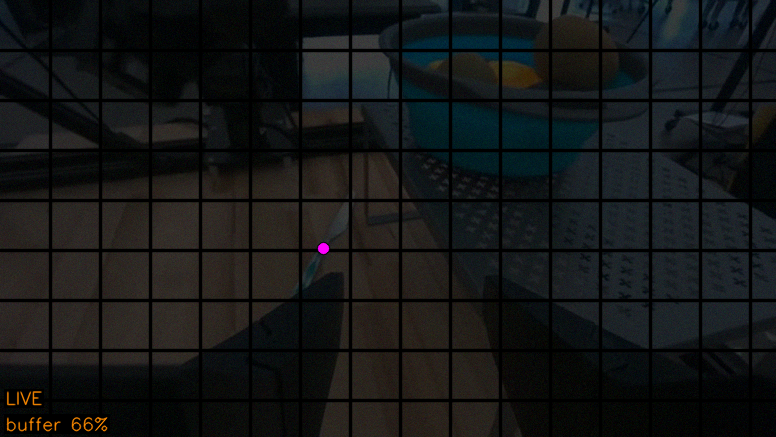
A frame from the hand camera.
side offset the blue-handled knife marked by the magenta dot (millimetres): left 83
